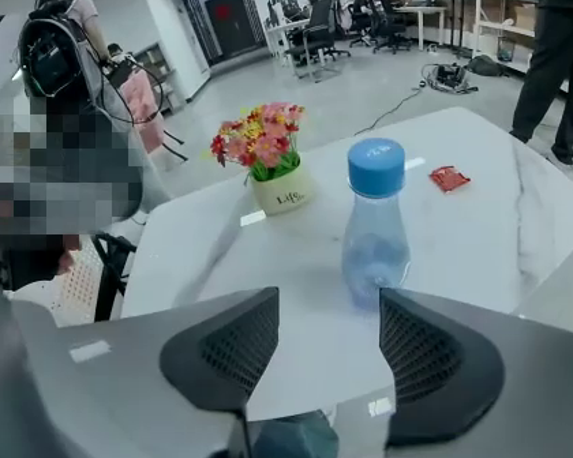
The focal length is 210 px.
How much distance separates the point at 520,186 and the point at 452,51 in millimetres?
3801

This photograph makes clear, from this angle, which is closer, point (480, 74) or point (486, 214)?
point (486, 214)

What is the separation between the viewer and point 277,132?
0.28 meters

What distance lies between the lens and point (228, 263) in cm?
38.0

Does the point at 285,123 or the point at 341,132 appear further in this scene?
the point at 341,132

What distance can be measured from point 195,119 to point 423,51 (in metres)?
3.71

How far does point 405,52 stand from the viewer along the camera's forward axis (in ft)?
7.13

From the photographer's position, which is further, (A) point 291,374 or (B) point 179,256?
(B) point 179,256

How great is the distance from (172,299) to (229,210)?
0.692 ft

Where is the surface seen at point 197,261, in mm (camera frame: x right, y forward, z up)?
(-174, 406, -65)

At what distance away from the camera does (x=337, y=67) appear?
7.553 feet

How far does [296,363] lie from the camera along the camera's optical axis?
10.02 inches

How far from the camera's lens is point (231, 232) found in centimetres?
42.1

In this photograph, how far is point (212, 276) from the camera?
0.38 meters

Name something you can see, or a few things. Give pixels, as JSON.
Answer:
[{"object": "water bottle", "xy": [375, 229]}]

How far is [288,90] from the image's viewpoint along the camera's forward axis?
2121 mm

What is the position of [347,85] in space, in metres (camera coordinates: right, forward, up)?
(0.605, 1.783, 1.523)

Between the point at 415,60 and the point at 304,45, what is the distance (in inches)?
63.01
